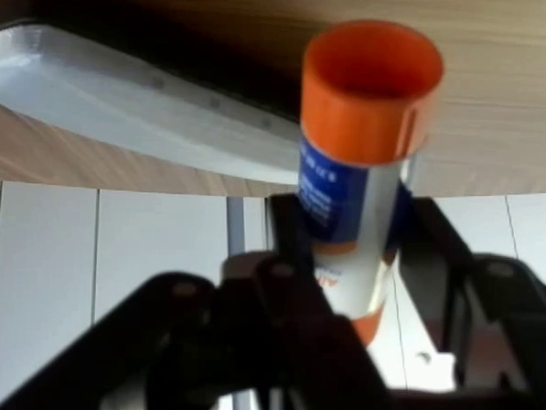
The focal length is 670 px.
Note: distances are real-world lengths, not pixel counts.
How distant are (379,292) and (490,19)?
101 millimetres

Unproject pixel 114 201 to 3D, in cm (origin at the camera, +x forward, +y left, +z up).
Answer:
(216.7, 51.8, 1.1)

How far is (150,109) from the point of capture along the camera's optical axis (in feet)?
0.654

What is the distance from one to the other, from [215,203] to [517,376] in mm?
2033

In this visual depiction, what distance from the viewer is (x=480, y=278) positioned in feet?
0.418

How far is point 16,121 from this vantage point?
0.293 metres

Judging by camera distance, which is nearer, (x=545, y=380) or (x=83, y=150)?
(x=545, y=380)

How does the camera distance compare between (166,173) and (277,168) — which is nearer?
(277,168)

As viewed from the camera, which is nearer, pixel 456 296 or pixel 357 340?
pixel 357 340

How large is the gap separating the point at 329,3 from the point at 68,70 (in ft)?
0.268

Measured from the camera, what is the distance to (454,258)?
5.42 inches

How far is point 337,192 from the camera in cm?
14.6

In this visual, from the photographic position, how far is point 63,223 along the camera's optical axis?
215.5cm

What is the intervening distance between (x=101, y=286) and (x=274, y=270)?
203.7 cm

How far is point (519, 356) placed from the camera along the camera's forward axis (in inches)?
3.86

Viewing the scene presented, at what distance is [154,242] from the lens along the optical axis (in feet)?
6.900

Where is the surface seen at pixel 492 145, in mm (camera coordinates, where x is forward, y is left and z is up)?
(331, -106, 29)
